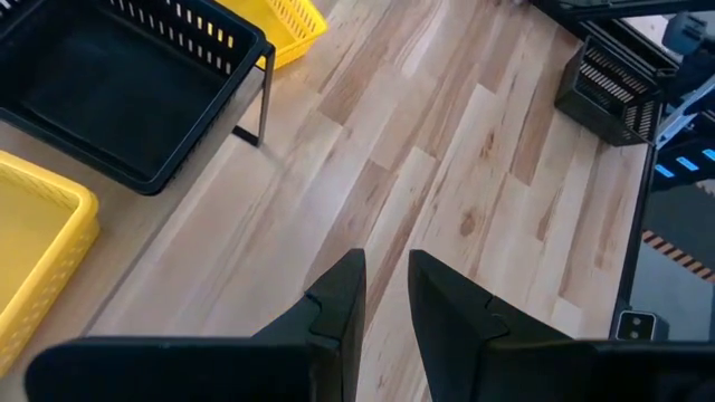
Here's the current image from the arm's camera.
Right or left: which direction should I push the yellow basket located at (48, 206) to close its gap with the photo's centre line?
right
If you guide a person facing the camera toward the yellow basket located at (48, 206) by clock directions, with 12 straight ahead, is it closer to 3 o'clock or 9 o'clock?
3 o'clock
